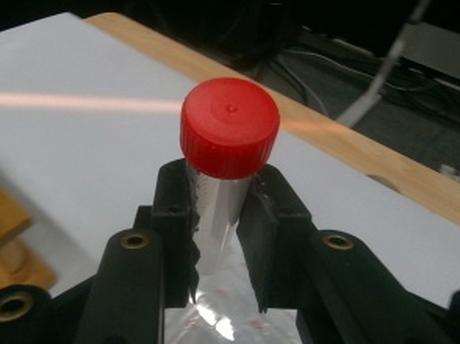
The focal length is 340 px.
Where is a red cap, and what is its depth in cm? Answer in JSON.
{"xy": [230, 116], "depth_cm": 6.1}
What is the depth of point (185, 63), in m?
0.536
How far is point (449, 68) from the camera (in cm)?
136.7
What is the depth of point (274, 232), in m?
0.072
